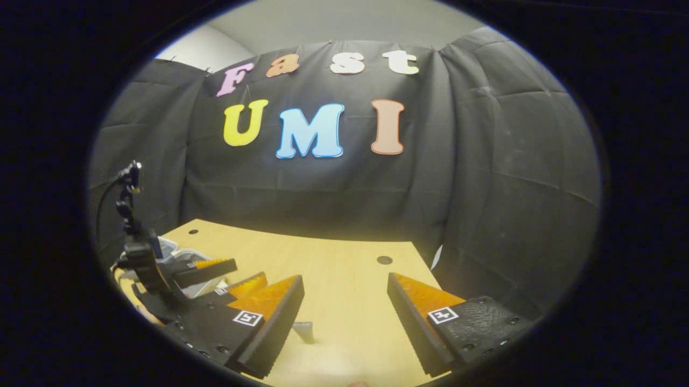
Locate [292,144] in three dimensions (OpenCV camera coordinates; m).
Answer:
(-0.247, -0.280, 0.732)

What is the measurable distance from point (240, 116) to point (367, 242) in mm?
977

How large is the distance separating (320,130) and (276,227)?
0.57 metres

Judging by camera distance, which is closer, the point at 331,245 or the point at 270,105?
the point at 331,245

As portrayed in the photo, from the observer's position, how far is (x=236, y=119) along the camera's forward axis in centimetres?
72.0

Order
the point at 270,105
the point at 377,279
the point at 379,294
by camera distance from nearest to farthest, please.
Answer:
the point at 379,294, the point at 377,279, the point at 270,105

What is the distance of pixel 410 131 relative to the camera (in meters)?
0.68

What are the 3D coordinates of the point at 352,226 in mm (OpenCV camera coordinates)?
(32, 145, 776)

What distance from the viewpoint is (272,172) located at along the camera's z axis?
758mm

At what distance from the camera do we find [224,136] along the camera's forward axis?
0.73 metres

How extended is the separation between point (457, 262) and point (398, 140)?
66.8 centimetres

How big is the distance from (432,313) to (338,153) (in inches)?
28.55

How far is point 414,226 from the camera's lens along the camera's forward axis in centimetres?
74.4

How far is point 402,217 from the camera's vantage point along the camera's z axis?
2.467 feet

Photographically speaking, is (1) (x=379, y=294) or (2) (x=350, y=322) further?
(1) (x=379, y=294)

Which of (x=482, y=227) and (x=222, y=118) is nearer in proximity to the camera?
(x=482, y=227)

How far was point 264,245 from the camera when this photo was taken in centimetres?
55.5

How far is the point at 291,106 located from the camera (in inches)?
27.56

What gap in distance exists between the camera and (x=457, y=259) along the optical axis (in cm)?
58.1

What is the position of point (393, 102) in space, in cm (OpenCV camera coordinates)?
(22.3, -50.3, 66.0)

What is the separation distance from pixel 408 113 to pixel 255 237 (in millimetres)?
910

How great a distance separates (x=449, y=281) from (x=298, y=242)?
2.294 feet

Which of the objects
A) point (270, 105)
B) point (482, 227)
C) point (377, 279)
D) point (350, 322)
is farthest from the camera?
point (270, 105)
